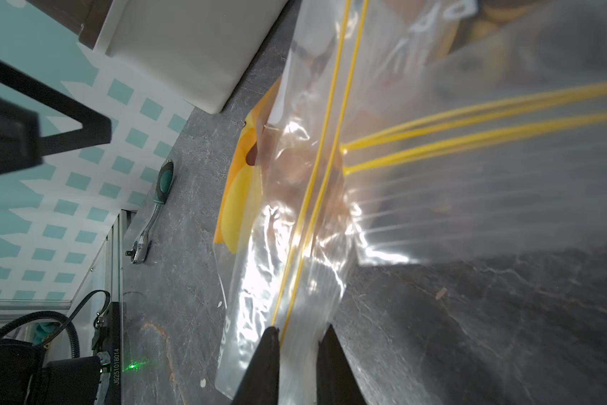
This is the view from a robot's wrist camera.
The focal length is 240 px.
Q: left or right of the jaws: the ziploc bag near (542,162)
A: right
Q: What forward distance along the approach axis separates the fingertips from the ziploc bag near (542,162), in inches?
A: 1.5 inches
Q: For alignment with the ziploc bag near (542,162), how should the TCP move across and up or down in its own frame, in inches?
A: 4.1 inches right, 2.3 inches up
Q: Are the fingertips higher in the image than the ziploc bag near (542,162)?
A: no
